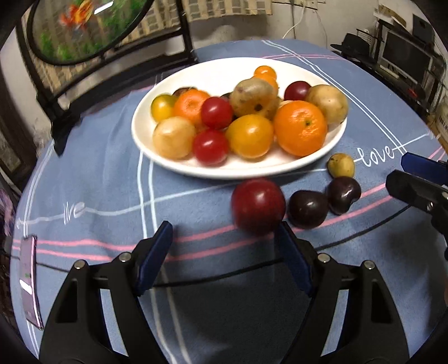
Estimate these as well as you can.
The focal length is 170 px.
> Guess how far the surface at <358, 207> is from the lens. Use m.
Approximately 0.116 meters.
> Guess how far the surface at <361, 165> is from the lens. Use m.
Approximately 0.136 meters.
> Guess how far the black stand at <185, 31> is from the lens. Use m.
Approximately 0.231 meters.
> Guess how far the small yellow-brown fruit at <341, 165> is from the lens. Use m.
Approximately 0.124 meters.
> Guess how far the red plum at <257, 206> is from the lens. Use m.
Approximately 0.099 meters.
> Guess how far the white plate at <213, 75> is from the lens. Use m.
Approximately 0.247 meters.
